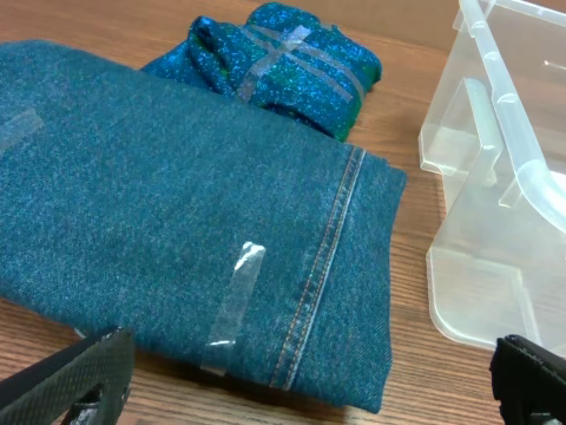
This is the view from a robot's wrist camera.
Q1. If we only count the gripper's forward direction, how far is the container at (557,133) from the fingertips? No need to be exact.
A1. 32 cm more.

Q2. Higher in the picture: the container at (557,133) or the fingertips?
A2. The container at (557,133) is higher in the picture.

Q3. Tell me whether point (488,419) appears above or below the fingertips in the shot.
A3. In the shot, point (488,419) is below the fingertips.

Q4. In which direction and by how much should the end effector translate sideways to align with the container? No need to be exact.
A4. Roughly 25 cm right.

